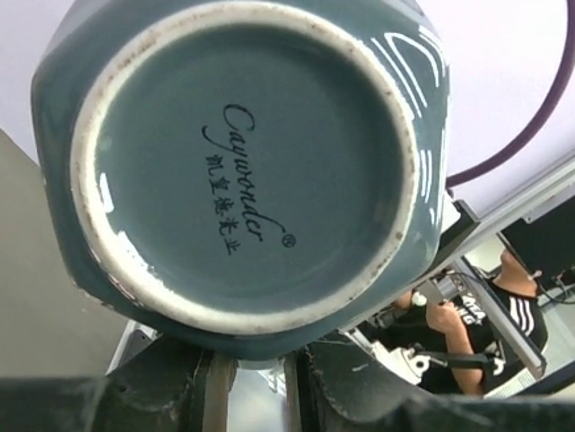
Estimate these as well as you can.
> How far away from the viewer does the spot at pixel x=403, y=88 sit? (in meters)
0.087m
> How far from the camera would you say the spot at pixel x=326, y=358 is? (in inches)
3.5in
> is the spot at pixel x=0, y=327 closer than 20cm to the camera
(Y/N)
N
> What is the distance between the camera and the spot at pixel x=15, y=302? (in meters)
0.519m
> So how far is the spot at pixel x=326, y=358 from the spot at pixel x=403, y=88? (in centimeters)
4.7cm
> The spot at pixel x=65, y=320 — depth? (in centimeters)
56.6cm
